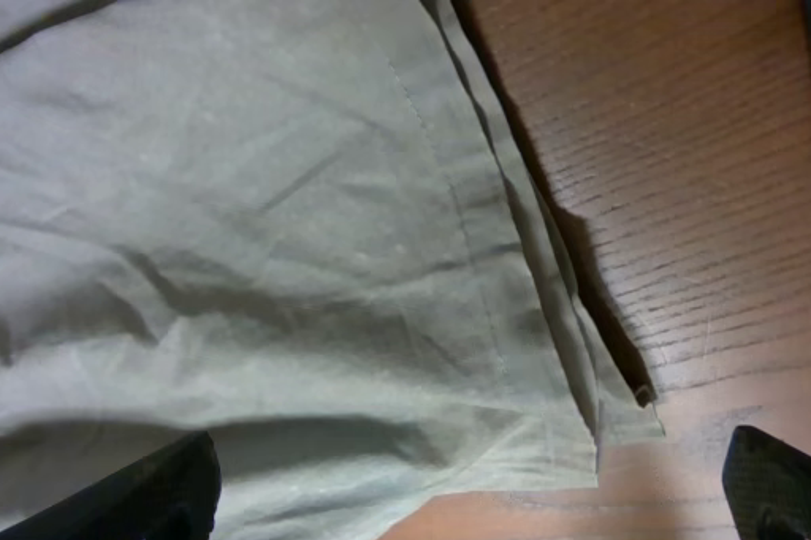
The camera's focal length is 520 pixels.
Operator: Does reaching the cloth at pixel (270, 274) mean moving the hand left or right? Answer in JSON.
Robot: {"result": "left"}
